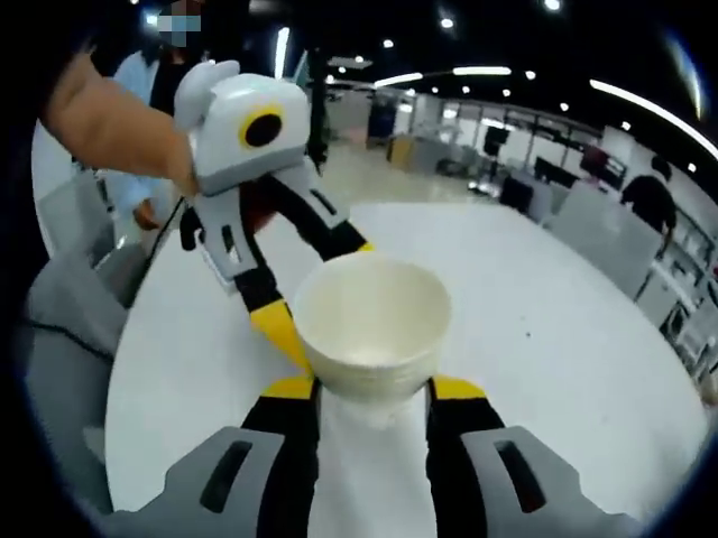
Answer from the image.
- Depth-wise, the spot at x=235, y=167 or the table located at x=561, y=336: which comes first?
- The spot at x=235, y=167.
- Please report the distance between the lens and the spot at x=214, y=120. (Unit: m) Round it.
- 0.09 meters.
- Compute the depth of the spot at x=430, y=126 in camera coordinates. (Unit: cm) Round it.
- 482 centimeters.
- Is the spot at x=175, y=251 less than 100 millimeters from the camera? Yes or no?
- No.
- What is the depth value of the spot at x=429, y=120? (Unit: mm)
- 4969 millimeters.
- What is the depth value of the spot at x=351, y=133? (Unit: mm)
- 5601 millimeters.
